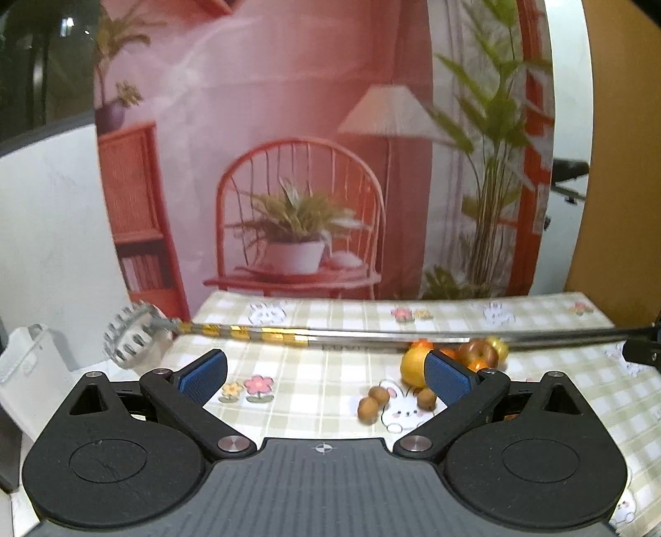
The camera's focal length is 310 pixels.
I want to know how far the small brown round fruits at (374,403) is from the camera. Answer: approx. 365 mm
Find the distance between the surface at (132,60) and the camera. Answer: approx. 506 mm
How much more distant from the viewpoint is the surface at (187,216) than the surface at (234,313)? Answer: approx. 112 mm
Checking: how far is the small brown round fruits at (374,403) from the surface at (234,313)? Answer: approx. 345 mm
